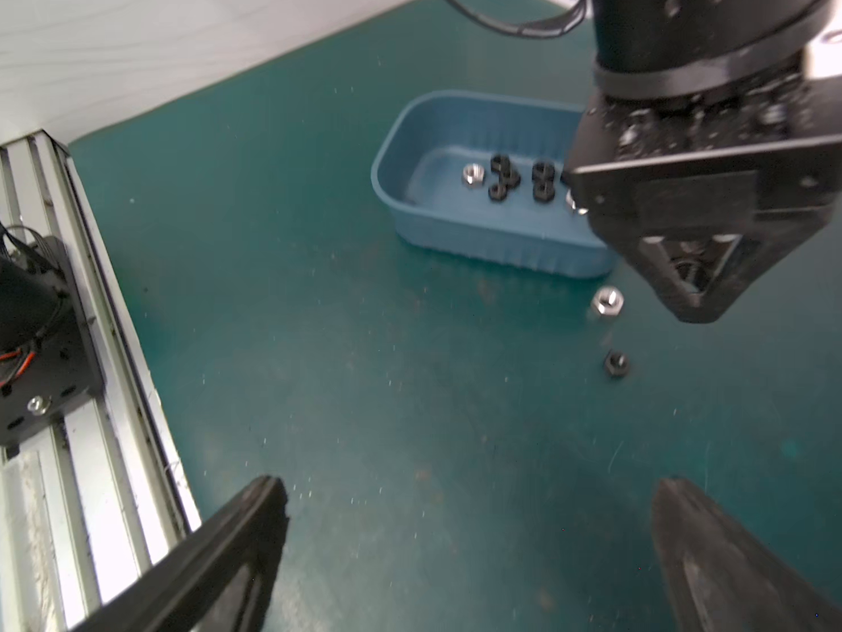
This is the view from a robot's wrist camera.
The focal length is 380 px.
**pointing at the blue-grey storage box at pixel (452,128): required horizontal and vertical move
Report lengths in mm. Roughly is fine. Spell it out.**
eleven millimetres left; forty-one millimetres up

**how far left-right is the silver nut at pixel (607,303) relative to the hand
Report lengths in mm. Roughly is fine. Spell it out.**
one hundred thirty-two millimetres right

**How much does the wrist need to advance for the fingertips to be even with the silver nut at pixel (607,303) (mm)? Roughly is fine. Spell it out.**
two hundred forty-one millimetres

